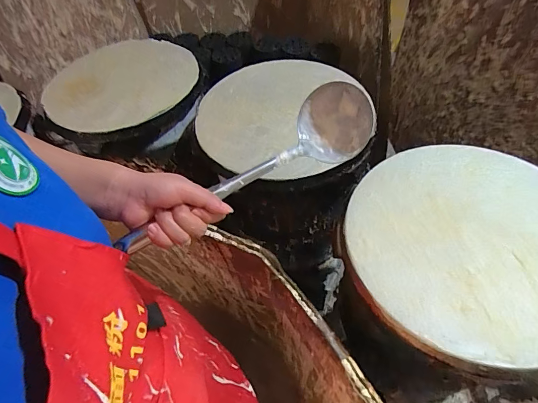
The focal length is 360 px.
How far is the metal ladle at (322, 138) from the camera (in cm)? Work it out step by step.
Opposite edges: (130, 253), (352, 84)
Actual size: about 31.9 cm
Size in the image = sqrt((352 - 130)^2 + (253 - 84)^2) = 279 px
Depth = focal length * actual size / size in the image = 360 * 31.9 / 279 = 41.2 cm
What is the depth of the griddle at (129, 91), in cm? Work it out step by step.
Opposite edges: (49, 123), (193, 54)
Actual size: about 40.1 cm
Size in the image = sqrt((193 - 49)^2 + (123 - 54)^2) = 160 px
Depth = focal length * actual size / size in the image = 360 * 40.1 / 160 = 90.2 cm
